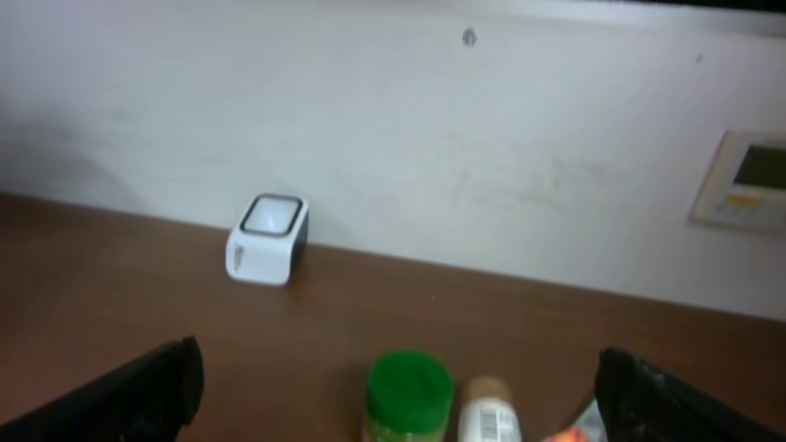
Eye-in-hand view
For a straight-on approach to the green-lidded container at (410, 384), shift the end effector 1.5 centimetres to the right and 16.7 centimetres down.
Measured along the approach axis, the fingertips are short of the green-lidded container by 14.9 centimetres.
